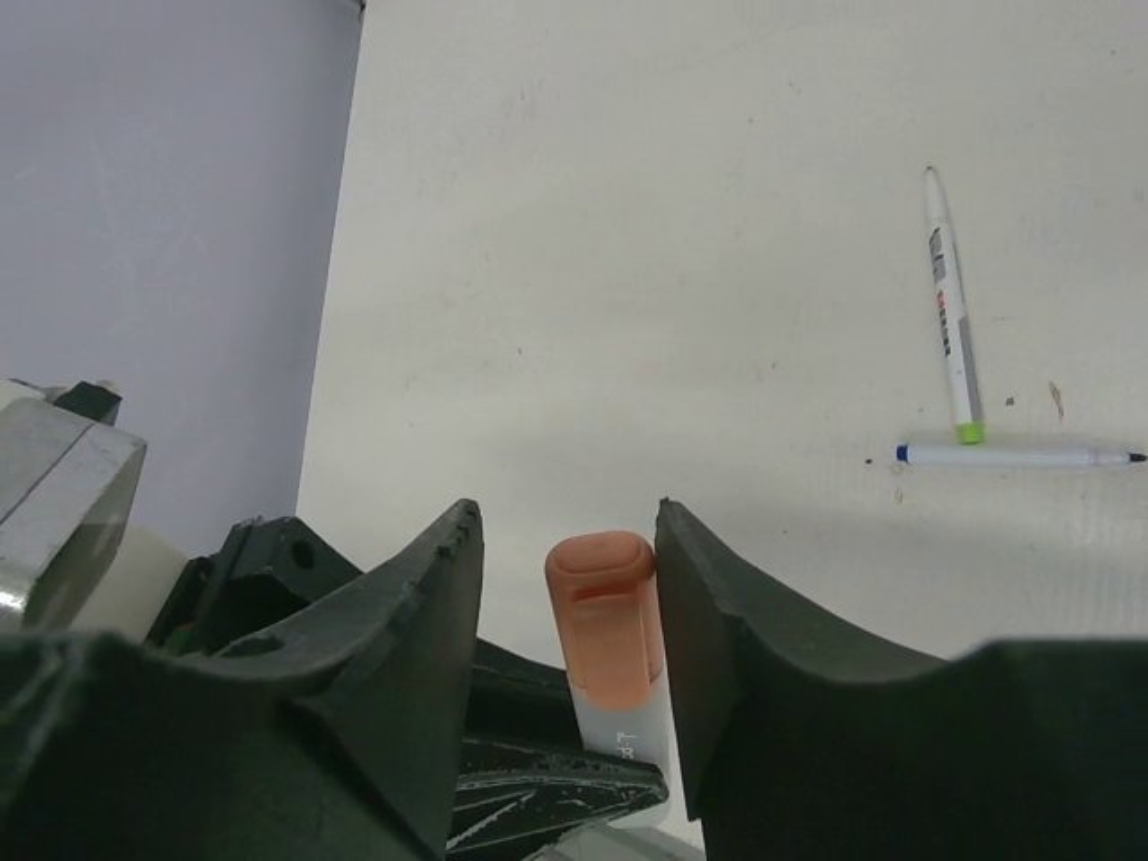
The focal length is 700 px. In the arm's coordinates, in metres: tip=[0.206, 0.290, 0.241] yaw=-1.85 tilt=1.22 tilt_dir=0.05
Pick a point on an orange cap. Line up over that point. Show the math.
Orange cap: pixel (600, 574)
Going straight down, the gripper lands at: (595, 520)
Error right in the picture ≈ 0.006 m
Error up in the picture ≈ -0.012 m
Picture right, in the arm's axes = (cos(yaw), sin(yaw)) = (cos(-1.85), sin(-1.85)) = (-0.276, -0.961)
Picture up, in the arm's axes = (-sin(yaw), cos(yaw)) = (0.961, -0.276)
Move = error right × picture right + error up × picture up = 0.006 × (-0.276, -0.961) + (-0.012) × (0.961, -0.276) = (-0.013, -0.002) m
New position = tip + move = (0.206, 0.290) + (-0.013, -0.002) = (0.193, 0.288) m
Distance to move = √((-0.013)² + (-0.002)²) = 0.013 m
Lined up to begin with (within 0.02 m)? 0.013 < 0.02, so yes
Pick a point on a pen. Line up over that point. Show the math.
Pen: pixel (942, 246)
Going straight down, the gripper lands at: (595, 520)
Error right in the picture ≈ 0.034 m
Error up in the picture ≈ 0.133 m
Picture right, in the arm's axes = (cos(yaw), sin(yaw)) = (cos(-1.85), sin(-1.85)) = (-0.276, -0.961)
Picture up, in the arm's axes = (-sin(yaw), cos(yaw)) = (0.961, -0.276)
Move = error right × picture right + error up × picture up = 0.034 × (-0.276, -0.961) + 0.133 × (0.961, -0.276) = (0.118, -0.069) m
New position = tip + move = (0.206, 0.290) + (0.118, -0.069) = (0.324, 0.221) m
Distance to move = √(0.118² + (-0.069)²) = 0.137 m
Lined up to begin with (within 0.02 m)? 0.137 ≥ 0.02, so no
